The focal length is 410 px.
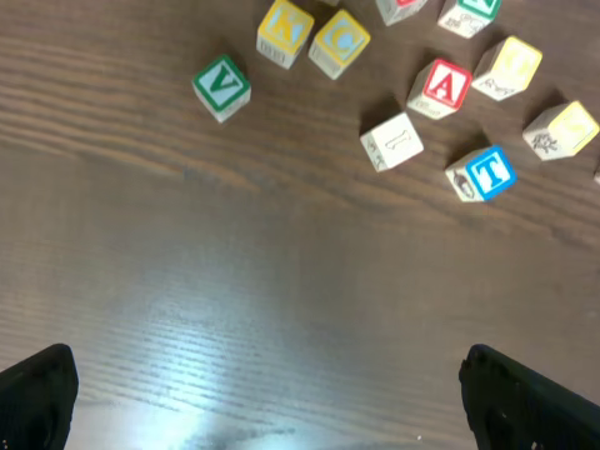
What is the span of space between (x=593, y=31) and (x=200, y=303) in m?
0.380

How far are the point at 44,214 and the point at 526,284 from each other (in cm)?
38.3

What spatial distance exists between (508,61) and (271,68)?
0.170 metres

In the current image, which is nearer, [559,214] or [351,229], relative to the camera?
[351,229]

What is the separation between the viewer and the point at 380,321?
1.075 feet

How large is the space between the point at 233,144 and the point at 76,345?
19.3 cm

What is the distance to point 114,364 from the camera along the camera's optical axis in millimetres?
298

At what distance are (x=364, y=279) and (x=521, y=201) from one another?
0.143 meters

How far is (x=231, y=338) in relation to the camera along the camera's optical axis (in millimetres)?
311

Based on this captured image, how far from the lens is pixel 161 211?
0.982ft

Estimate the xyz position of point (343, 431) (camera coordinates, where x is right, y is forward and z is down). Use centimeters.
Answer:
(3.4, 32.6, 16.5)

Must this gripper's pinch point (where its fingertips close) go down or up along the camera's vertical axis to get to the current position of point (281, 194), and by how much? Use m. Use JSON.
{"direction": "up", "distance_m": 0.057}

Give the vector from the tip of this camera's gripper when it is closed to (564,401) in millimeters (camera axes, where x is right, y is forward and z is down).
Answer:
(53, -24, -5)

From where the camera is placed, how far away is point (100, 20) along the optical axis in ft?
0.945

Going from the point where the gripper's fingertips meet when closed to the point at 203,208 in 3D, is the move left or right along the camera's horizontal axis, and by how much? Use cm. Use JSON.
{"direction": "left", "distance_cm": 6.5}

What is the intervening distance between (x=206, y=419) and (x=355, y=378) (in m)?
0.121

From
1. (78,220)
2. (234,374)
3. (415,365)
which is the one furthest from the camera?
(415,365)

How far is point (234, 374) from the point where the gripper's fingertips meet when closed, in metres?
0.236

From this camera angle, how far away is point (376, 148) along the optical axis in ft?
0.969

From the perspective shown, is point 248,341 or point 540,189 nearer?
point 248,341

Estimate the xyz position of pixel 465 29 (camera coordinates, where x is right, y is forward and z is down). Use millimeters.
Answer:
(125, 318, -149)

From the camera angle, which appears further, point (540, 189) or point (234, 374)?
point (540, 189)

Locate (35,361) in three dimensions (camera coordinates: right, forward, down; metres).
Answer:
(-0.053, 0.077, 0.028)

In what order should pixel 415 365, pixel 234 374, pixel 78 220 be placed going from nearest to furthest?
pixel 78 220
pixel 234 374
pixel 415 365

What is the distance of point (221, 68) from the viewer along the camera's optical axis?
273 mm

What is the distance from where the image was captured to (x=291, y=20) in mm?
279

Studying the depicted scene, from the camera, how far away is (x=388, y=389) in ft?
1.085
